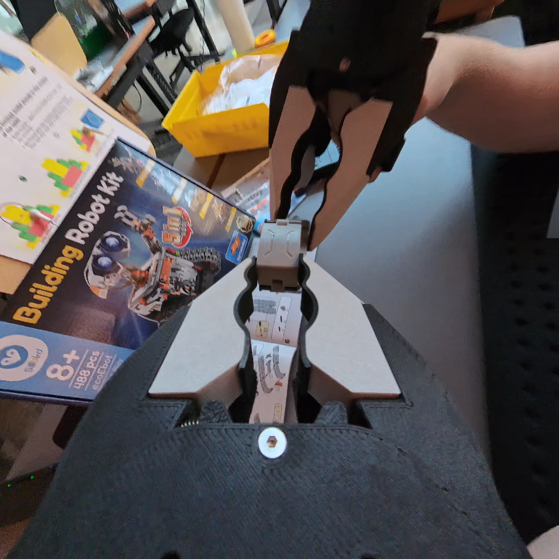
estimated depth of the yellow bin near <217, 124>: 51 centimeters
the point at <191, 132> vs the point at <19, 252> farther: the point at <191, 132>
viewer distance to the point at <65, 301>: 26 centimeters
the dark blue robot kit box near <121, 251> camera distance: 29 centimeters
